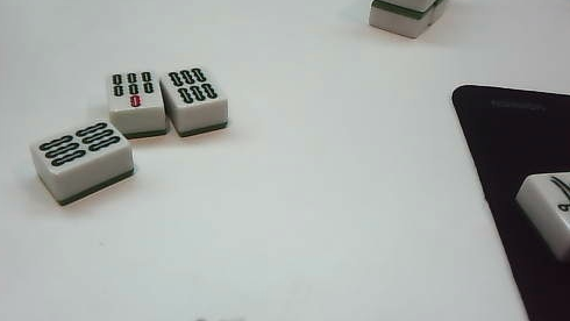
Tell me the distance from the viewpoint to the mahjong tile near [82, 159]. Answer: 27.1 cm
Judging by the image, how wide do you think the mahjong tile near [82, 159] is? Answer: 4.8 cm
